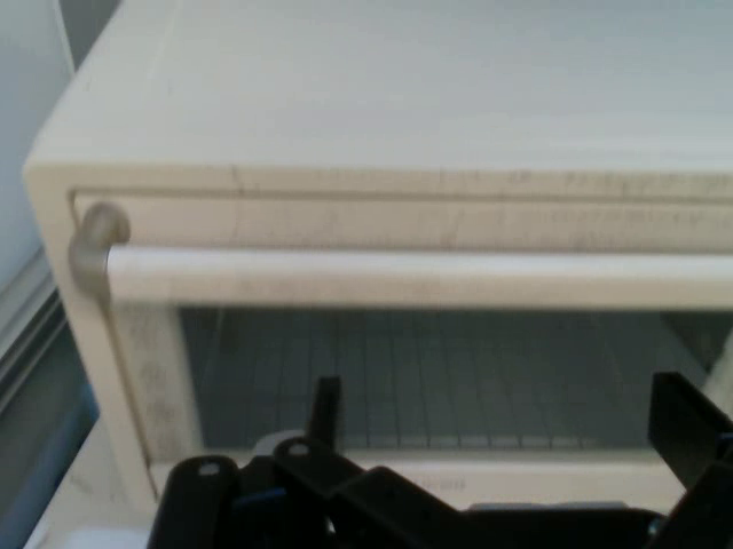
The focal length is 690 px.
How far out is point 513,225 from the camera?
35.6 cm

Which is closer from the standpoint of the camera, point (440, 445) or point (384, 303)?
point (384, 303)

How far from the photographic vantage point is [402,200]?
34.6 centimetres

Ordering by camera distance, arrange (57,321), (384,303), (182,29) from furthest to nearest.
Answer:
(57,321), (182,29), (384,303)

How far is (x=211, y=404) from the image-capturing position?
17.06 inches

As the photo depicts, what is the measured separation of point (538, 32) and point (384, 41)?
10.6cm

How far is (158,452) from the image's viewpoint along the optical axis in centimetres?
44.1

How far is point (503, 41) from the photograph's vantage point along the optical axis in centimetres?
45.6

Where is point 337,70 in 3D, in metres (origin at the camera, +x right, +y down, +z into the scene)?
(-0.018, -0.122, 0.416)

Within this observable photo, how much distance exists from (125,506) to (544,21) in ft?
1.51

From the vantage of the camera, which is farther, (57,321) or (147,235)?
(57,321)

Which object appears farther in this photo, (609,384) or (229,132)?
(609,384)

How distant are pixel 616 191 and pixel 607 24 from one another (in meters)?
0.19

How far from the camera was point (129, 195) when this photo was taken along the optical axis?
341 millimetres

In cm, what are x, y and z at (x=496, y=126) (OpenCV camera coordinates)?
(6.9, -7.8, 36.9)

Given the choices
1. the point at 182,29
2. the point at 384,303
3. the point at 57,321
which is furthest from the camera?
the point at 57,321

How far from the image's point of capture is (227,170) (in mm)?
336

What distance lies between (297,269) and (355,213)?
0.05 m

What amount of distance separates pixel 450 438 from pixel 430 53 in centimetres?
25.4

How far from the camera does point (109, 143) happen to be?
1.121 feet

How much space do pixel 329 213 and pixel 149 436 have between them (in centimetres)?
19.3

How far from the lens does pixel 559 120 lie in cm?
37.5

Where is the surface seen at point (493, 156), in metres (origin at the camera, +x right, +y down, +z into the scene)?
(0.063, -0.059, 0.346)
